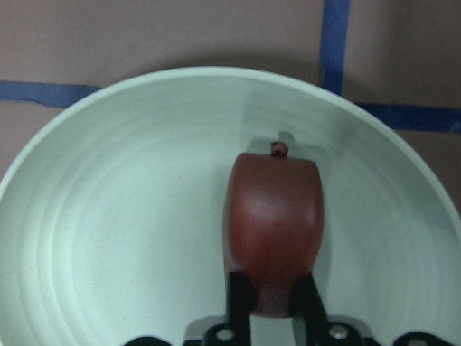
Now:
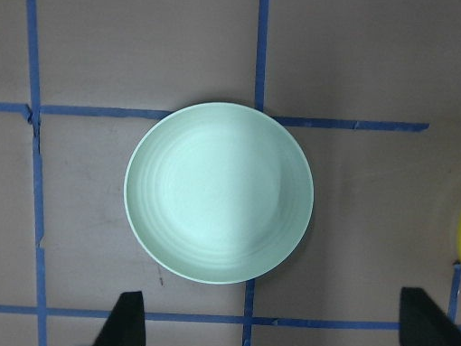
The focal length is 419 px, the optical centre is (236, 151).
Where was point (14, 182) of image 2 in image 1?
out of view
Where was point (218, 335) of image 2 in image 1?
out of view
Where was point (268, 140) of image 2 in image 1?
[352, 171]
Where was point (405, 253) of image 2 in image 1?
out of view
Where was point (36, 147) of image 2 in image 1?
out of view
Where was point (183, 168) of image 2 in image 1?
[136, 230]
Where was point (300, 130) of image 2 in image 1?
[441, 143]
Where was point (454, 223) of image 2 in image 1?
out of view
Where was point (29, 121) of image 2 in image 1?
out of view
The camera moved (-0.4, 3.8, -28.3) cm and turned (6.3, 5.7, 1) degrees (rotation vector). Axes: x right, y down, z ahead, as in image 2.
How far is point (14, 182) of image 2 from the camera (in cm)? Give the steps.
In image 1: out of view, so can't triangulate
Estimated depth: about 46.6 cm
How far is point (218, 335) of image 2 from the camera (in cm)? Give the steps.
In image 1: out of view, so can't triangulate
Estimated depth: about 49.9 cm
